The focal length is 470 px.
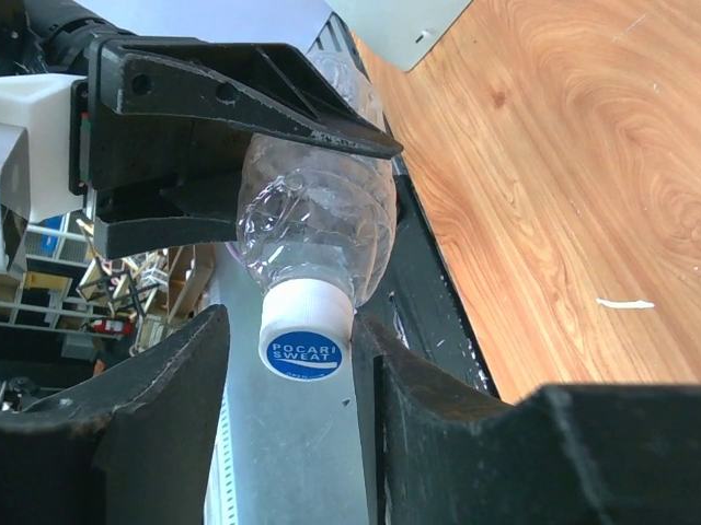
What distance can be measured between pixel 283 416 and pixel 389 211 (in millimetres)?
474

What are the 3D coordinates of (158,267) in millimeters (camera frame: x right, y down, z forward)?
(-1324, 35, 3122)

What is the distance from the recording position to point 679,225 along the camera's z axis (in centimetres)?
29.8

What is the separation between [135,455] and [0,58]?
0.207 metres

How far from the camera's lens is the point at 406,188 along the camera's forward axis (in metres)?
0.504

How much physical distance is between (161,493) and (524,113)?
0.402 meters

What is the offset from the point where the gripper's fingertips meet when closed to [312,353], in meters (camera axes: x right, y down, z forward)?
(0.008, 0.012, 0.000)

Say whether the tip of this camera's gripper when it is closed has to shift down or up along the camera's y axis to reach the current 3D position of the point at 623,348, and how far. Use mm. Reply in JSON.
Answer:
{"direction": "down", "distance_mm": 37}

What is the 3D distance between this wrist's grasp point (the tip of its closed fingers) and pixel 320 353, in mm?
15

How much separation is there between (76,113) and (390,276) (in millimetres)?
363

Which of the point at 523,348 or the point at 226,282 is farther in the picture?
the point at 226,282

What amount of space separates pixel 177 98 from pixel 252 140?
0.171 ft

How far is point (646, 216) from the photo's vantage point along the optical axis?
0.314 meters

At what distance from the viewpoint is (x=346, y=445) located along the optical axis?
0.494 meters

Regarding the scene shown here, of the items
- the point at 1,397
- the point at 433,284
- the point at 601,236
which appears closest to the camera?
the point at 601,236

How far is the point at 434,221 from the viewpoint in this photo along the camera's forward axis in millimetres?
461

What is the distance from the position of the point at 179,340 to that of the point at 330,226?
7.7 cm

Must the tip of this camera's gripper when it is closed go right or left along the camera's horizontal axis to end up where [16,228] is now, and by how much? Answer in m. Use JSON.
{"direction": "left", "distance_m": 0.099}

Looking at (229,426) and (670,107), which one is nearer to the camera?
(670,107)

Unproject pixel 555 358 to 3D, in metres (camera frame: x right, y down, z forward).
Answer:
(0.142, 0.067, 0.342)

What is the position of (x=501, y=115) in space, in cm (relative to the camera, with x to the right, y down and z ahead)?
(13.0, -12.8, 42.2)

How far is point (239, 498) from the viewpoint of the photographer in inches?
25.69

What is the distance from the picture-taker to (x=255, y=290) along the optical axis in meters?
0.739

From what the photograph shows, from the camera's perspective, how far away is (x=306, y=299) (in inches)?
5.83

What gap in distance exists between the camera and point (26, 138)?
157 mm

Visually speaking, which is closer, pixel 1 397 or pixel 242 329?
pixel 242 329

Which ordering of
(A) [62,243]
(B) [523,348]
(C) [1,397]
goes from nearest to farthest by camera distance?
(B) [523,348] → (C) [1,397] → (A) [62,243]
